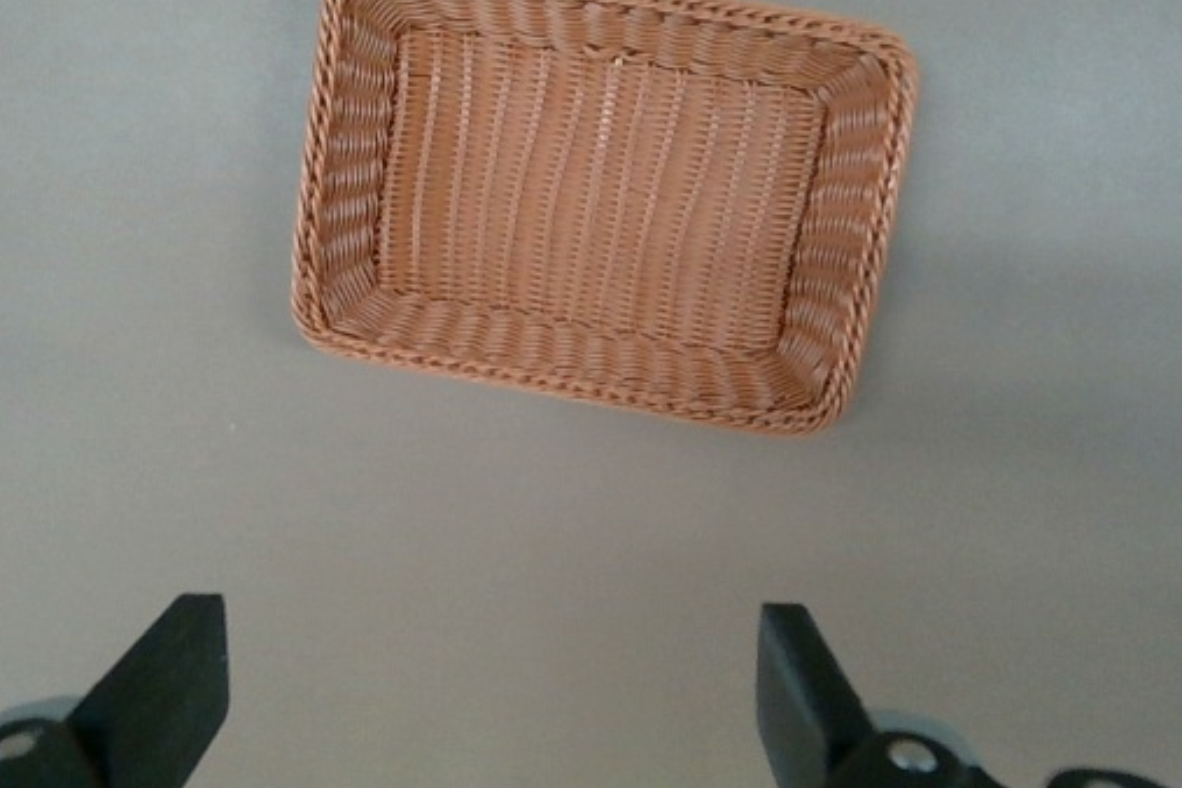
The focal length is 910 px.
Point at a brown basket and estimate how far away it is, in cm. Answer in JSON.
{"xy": [593, 185], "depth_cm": 58.6}
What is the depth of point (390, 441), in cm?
62.7
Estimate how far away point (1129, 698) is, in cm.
63.6
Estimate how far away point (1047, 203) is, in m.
0.582
